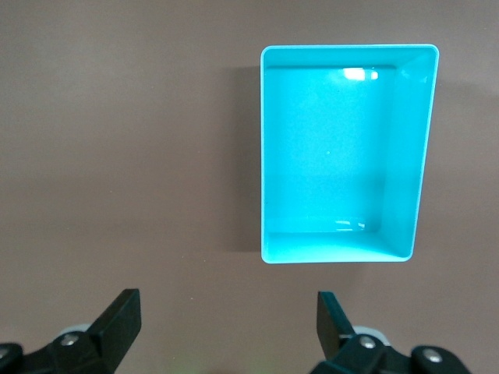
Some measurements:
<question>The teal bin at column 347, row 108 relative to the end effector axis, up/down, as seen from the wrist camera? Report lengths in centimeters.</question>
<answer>Up 15.5 cm.</answer>
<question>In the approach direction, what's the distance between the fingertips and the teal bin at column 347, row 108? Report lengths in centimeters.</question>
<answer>About 37.7 cm.</answer>
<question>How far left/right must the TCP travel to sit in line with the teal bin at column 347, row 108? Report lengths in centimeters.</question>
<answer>Right 18.1 cm.</answer>
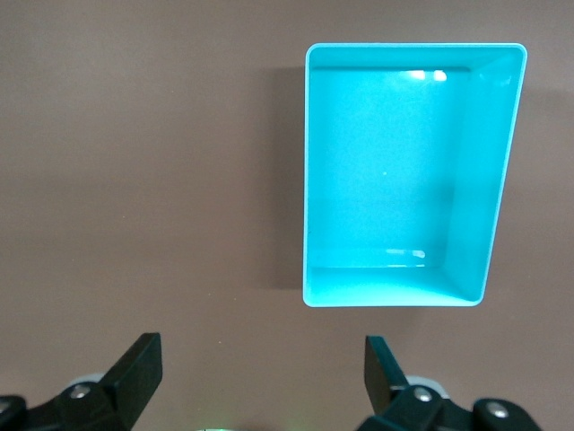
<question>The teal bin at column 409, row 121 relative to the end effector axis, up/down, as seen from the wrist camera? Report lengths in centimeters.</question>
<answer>Up 15.6 cm.</answer>
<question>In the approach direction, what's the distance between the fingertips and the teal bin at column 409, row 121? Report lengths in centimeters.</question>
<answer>About 35.0 cm.</answer>
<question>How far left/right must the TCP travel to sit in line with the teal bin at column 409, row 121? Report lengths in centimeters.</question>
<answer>Right 18.6 cm.</answer>
